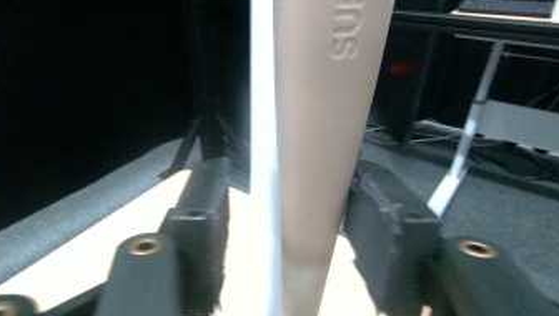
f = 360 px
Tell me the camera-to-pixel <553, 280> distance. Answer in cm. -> It's 116.7 cm away.
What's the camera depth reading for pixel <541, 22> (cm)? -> Somewhere near 83.8 cm.
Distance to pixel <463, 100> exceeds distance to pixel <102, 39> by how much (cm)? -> Pixel <463, 100> sits 49.6 cm further back.
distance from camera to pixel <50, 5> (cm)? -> About 118.0 cm.
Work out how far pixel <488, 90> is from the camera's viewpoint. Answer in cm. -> It's about 137.9 cm away.
